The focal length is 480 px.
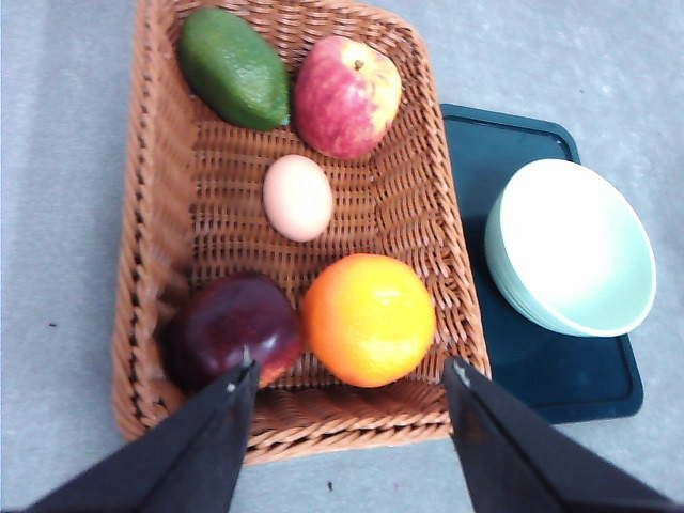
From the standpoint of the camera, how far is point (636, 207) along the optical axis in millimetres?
489

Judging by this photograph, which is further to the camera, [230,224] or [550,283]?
[550,283]

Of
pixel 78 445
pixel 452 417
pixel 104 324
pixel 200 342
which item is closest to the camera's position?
pixel 452 417

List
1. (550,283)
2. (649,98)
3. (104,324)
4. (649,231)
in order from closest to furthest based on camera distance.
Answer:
1. (104,324)
2. (550,283)
3. (649,231)
4. (649,98)

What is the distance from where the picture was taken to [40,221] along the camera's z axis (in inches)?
11.15

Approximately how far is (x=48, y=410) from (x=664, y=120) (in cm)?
64.3

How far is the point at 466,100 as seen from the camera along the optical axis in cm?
45.2

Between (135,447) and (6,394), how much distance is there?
21.9 cm

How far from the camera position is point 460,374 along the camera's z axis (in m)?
0.12

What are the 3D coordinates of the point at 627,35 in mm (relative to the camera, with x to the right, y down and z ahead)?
(334, -270, 598)

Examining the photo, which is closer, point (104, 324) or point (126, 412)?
point (126, 412)

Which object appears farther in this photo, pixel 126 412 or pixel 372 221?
pixel 372 221

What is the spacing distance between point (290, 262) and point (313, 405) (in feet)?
0.32

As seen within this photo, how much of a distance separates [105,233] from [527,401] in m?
0.31

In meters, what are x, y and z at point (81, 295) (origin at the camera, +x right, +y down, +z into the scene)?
(-0.156, 0.023, 0.277)

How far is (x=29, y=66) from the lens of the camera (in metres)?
0.31

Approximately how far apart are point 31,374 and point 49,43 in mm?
217

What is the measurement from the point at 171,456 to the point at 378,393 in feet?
0.73

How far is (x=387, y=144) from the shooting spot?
364 mm

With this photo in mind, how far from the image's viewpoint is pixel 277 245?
0.32 metres

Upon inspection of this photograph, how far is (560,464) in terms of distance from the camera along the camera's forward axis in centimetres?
7.9

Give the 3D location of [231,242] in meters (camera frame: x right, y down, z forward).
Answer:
(-0.079, -0.009, 0.309)

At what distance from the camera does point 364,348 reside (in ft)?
0.84
